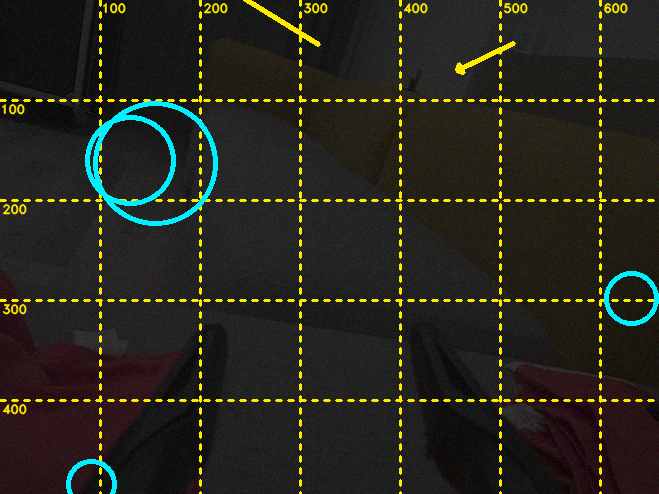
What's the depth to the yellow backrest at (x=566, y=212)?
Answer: About 87.2 cm
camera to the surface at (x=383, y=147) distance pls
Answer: About 171.3 cm
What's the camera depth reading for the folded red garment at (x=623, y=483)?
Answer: About 22.9 cm
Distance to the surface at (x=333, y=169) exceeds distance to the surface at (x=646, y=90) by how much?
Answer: About 28.9 cm
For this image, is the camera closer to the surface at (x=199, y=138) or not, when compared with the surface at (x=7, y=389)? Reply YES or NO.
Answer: NO
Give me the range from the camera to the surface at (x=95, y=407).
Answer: About 21.8 cm
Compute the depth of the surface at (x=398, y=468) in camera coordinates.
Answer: About 25.2 cm
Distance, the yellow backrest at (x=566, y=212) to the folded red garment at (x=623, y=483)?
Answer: About 72.3 cm
